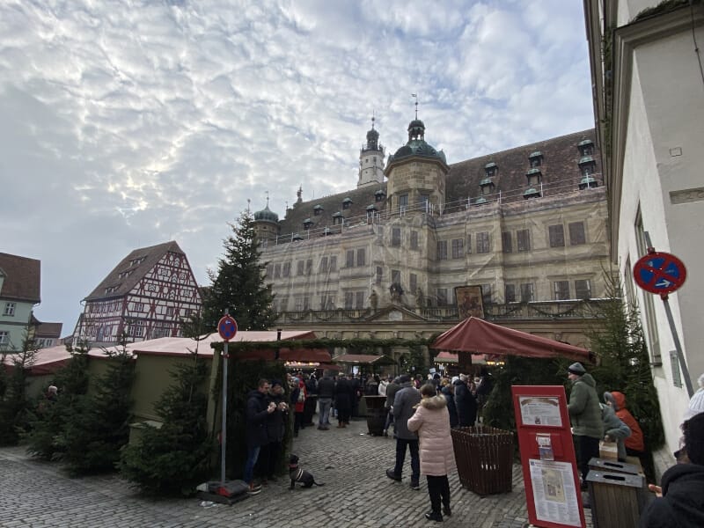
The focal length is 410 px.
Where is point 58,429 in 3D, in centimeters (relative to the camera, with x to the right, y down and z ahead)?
(-669, 378, 937)

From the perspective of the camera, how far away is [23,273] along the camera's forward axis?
143 ft

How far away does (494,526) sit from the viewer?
5480 millimetres

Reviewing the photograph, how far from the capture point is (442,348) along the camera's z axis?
8.01 meters

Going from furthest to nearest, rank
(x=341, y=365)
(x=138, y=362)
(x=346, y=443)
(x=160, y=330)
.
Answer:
(x=160, y=330) → (x=341, y=365) → (x=346, y=443) → (x=138, y=362)

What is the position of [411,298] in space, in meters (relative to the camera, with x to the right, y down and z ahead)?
(4.65, 2.72, 32.16)

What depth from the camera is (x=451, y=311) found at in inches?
1135

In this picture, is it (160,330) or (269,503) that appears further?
(160,330)

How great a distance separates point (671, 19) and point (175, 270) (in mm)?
49777

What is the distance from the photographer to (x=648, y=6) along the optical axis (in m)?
5.84

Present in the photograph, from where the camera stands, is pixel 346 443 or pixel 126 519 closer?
pixel 126 519

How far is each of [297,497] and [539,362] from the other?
586 centimetres

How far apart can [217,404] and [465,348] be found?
460 cm

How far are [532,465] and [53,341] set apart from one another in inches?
2716

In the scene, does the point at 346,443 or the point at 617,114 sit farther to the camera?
the point at 346,443

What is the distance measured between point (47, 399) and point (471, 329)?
1102 centimetres

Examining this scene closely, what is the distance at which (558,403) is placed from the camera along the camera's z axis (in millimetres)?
4777

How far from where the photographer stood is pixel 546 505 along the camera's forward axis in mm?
4852

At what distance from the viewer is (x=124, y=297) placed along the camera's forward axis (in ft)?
142

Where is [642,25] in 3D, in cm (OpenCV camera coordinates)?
(399, -328, 564)

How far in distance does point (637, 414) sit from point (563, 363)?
5.22 feet

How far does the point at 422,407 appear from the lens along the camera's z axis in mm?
6023

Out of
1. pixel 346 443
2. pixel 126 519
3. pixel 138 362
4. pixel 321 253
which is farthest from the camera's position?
pixel 321 253
